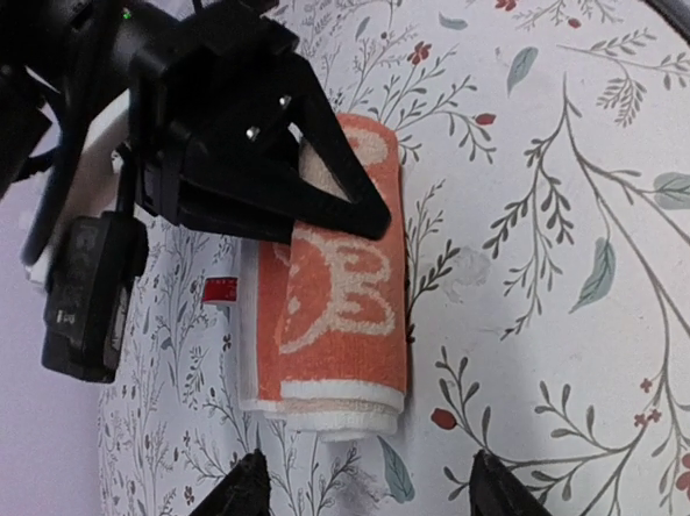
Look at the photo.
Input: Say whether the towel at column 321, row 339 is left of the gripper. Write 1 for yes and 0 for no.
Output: 1
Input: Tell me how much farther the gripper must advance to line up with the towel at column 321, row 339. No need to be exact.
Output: The forward offset of the towel at column 321, row 339 from the gripper's fingertips along the gripper's axis is 47 mm.
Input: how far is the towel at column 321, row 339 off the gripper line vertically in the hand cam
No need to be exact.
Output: The TCP, moving up or down in the tool frame to center on the towel at column 321, row 339, needs to go 10 mm up.
